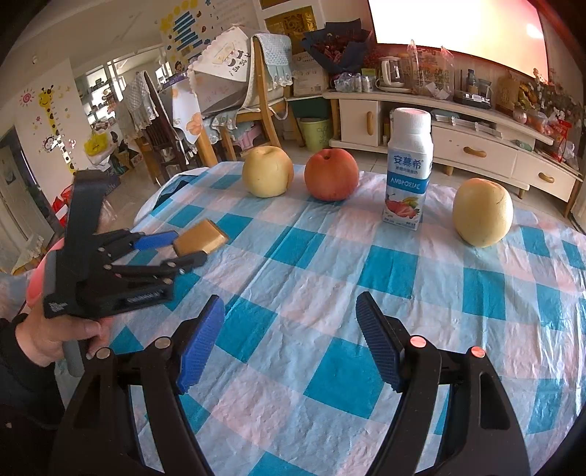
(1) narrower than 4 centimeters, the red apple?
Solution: No.
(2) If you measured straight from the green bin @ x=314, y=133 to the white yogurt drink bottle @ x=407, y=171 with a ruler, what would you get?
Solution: 136.5 centimeters.
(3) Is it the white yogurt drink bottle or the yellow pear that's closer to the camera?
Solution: The white yogurt drink bottle.
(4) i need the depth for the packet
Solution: 24.3 centimeters.
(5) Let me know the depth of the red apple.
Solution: 27.5 centimeters.
